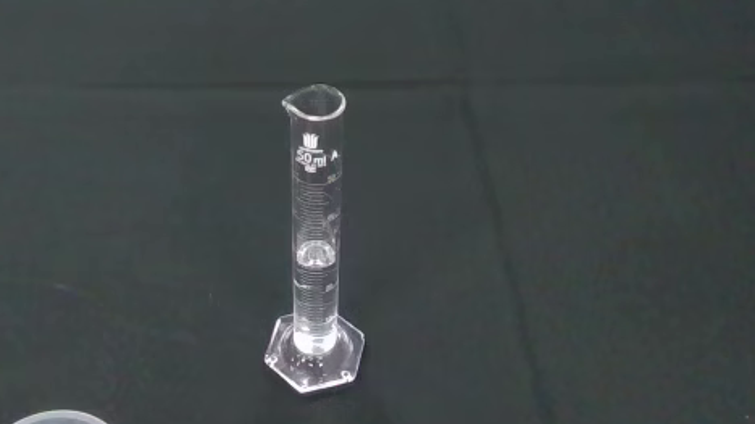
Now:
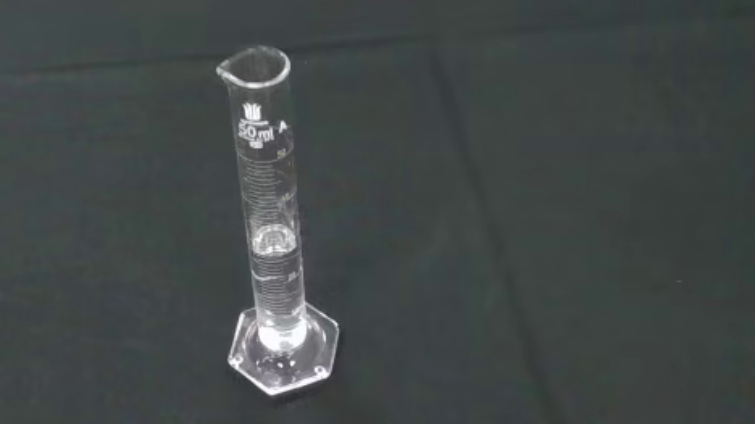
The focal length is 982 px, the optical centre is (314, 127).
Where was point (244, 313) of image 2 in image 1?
[281, 318]
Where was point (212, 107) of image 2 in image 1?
[261, 131]
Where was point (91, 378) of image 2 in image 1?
[142, 365]
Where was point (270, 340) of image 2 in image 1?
[303, 344]
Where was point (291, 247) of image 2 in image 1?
[330, 262]
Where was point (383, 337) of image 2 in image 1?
[404, 350]
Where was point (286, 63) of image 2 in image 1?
[342, 101]
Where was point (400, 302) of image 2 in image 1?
[421, 319]
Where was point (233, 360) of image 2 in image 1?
[268, 359]
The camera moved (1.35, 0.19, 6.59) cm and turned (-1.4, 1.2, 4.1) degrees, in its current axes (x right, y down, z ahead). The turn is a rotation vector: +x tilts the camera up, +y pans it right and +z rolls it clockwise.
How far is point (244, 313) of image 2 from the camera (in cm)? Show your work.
Same point in image 1: (281, 318)
Lens distortion: small
Without the rotation = (281, 318) rotated by (1.4, -1.2, -4.1) degrees = (273, 296)
Parallax in x = 273 − 244 = 29 px
Pixels from centre = 273 − 314 = -41 px
Depth = (focal length × move right − pixels from centre × move ahead) ÷ parallax = (982 × 1.35 − (-41) × 6.59) ÷ 29 = (1325.7 − (-270.19)) ÷ 29 = 1595.89 ÷ 29 = 55.0 cm
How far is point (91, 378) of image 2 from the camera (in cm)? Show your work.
Same point in image 1: (142, 365)
Lens distortion: small
Without the rotation = (142, 365) rotated by (1.4, -1.2, -4.1) degrees = (138, 353)
Parallax in x = 138 − 91 = 47 px
Pixels from centre = 138 − 314 = -176 px
Depth = (focal length × move right − pixels from centre × move ahead) ÷ parallax = (982 × 1.35 − (-176) × 6.59) ÷ 47 = (1325.7 − (-1159.84)) ÷ 47 = 2485.54 ÷ 47 = 52.9 cm
